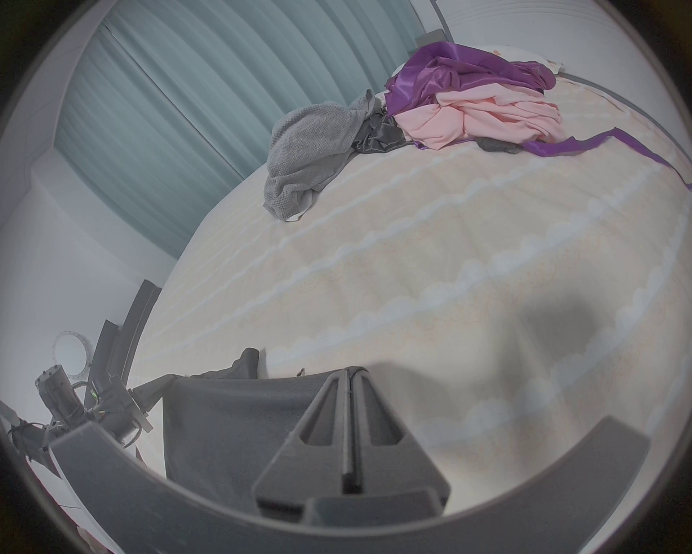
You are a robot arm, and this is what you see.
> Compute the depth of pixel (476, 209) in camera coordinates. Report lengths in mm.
Pixel (476, 209) sits about 130 mm away.
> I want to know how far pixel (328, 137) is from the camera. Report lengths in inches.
10.7 in from the camera.
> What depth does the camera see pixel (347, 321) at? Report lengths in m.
Its depth is about 0.138 m.
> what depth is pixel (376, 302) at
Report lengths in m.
The depth is 0.135 m.
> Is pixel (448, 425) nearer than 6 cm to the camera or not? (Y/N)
N.
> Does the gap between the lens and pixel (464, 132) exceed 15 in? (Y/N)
N.
